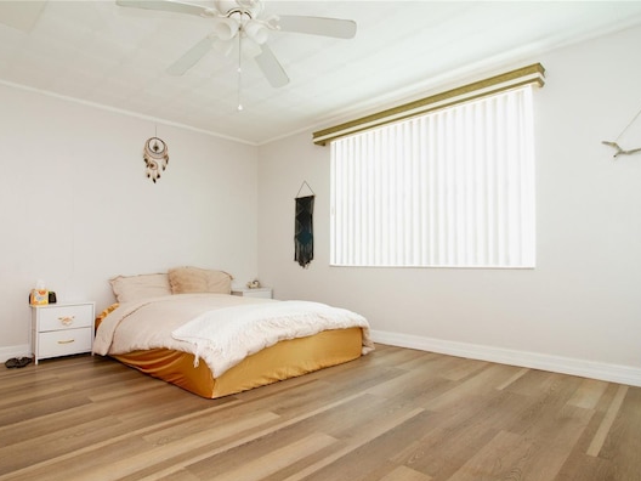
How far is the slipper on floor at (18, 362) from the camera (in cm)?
340.6
